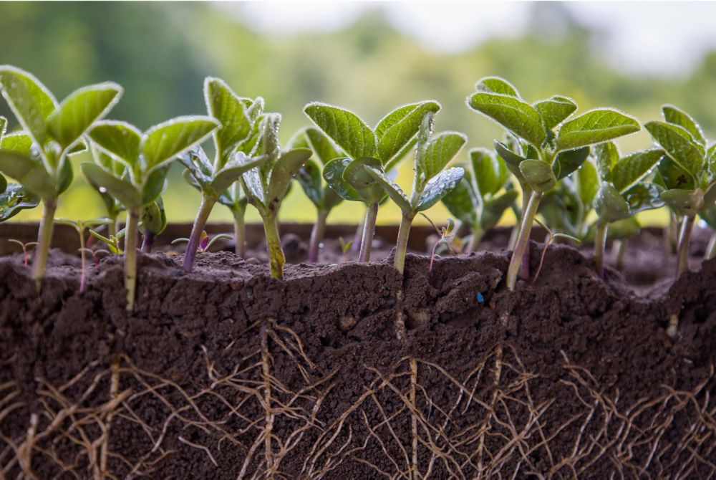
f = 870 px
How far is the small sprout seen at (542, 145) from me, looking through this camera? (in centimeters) 40.4
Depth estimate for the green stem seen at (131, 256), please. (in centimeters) 37.0
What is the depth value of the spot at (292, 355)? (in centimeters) 39.2
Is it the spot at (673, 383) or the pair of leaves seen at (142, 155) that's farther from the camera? spot at (673, 383)
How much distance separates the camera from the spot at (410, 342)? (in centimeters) 40.3
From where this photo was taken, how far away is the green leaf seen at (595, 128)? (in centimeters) 40.2
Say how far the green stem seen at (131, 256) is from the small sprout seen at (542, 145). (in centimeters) 19.3
